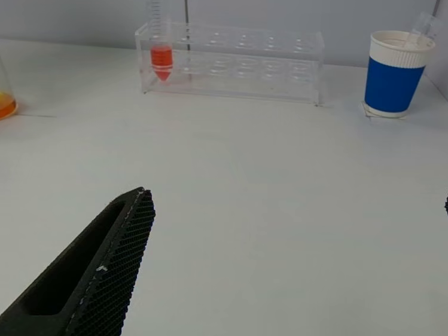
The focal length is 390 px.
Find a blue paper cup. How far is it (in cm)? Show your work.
Pixel: (396, 61)
Opposite edges: (394, 117), (403, 31)
Span in pixels = sqrt((403 - 394)^2 + (117 - 31)^2) = 86 px
Actual span ≈ 10.9 cm
Depth = focal length * actual span / span in pixels = 390 * 10.9 / 86 = 49.4 cm
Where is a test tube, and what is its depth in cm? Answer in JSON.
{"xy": [162, 60], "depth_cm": 50.3}
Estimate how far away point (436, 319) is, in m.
0.262
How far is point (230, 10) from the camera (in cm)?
62.4
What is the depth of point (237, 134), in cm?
44.4
